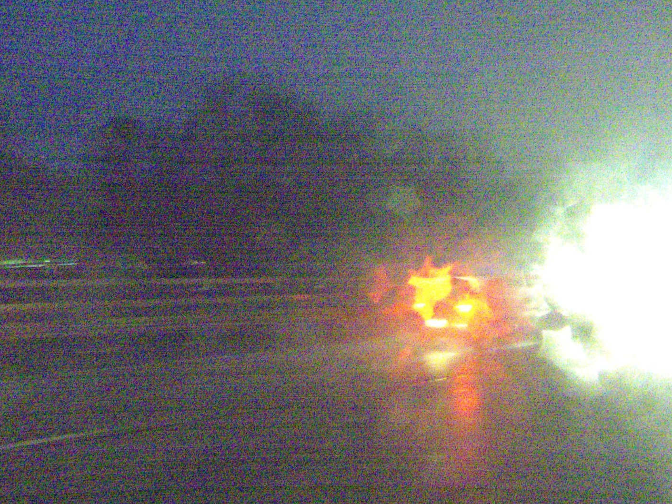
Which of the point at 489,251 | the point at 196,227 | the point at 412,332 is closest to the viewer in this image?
the point at 412,332

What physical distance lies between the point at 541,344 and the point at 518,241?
4857cm

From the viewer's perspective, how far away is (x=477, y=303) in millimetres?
8930

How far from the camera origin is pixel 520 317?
951 cm

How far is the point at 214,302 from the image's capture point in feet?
34.1

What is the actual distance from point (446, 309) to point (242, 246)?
3576 cm

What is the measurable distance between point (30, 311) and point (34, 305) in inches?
6.7

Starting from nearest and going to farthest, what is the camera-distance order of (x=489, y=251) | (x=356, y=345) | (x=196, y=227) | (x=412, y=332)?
1. (x=412, y=332)
2. (x=356, y=345)
3. (x=196, y=227)
4. (x=489, y=251)

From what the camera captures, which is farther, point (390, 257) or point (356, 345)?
point (390, 257)

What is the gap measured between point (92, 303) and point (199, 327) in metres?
2.14

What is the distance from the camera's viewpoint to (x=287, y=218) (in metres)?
42.0

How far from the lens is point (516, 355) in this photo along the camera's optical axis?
7.97 m

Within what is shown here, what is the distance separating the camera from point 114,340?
946 cm

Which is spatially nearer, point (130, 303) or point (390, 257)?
point (130, 303)

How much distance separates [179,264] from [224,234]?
533cm

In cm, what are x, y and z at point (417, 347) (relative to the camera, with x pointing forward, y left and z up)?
(794, -139, -156)

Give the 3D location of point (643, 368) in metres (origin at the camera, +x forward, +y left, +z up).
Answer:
(6.64, -4.40, -1.61)

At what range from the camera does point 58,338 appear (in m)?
8.72

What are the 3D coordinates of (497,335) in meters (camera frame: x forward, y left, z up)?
(9.28, -3.23, -1.60)

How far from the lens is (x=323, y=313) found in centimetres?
1162

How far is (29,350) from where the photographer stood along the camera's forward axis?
8.73 metres

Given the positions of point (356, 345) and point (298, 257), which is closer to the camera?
point (356, 345)

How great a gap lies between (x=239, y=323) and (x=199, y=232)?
35826 millimetres
